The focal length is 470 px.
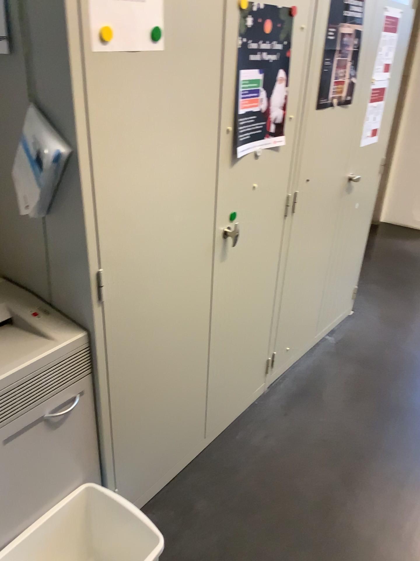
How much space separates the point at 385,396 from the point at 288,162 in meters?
1.27

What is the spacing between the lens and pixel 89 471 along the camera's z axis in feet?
4.63

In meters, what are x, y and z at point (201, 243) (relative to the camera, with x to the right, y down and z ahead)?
(-0.03, -0.10, 1.49)

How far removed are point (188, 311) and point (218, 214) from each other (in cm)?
34

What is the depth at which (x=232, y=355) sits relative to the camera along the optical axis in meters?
1.92

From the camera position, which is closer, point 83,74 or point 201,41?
point 83,74

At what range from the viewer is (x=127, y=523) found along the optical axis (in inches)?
53.0

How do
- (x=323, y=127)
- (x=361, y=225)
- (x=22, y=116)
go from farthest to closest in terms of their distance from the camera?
(x=361, y=225)
(x=323, y=127)
(x=22, y=116)

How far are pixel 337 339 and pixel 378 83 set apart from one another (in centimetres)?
140

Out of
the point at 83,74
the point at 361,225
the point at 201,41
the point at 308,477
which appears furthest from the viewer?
the point at 361,225

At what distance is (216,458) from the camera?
1904 millimetres

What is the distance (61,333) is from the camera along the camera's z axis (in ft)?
4.02

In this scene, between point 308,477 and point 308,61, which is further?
point 308,477

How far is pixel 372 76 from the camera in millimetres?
2084

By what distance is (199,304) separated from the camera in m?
1.60

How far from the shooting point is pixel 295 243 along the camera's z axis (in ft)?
6.82

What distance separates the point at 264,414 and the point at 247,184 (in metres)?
1.11

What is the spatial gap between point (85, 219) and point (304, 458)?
1.39 m

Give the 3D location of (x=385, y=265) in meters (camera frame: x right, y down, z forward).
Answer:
(1.42, -0.07, 3.76)

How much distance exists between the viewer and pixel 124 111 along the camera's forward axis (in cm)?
108

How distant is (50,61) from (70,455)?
103 cm

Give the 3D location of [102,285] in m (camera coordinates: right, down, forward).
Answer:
(-0.28, 0.03, 1.21)

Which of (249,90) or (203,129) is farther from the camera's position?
(249,90)
